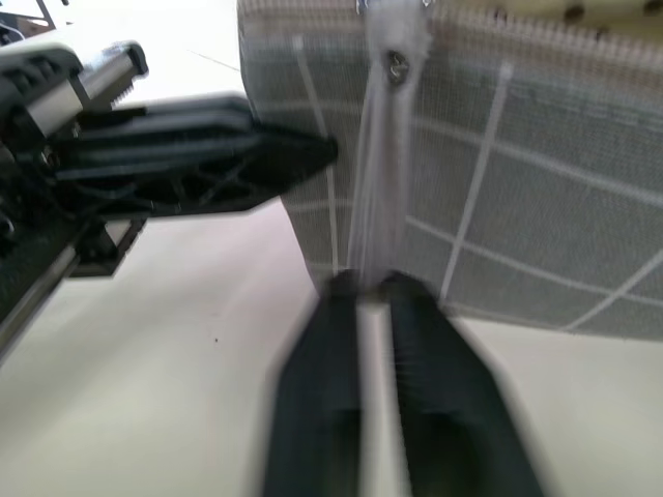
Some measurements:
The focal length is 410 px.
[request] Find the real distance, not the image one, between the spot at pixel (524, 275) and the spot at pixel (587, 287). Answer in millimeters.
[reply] Looks like 20 millimeters.
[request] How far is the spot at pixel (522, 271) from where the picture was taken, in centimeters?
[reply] Close to 13.8 centimeters.
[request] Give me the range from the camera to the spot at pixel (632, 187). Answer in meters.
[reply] Close to 0.096 meters.
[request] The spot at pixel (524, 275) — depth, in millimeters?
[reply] I'd estimate 134 millimeters.
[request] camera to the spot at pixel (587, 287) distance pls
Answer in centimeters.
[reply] Somewhere near 13.2 centimeters.
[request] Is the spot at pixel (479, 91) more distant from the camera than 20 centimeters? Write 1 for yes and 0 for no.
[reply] 0
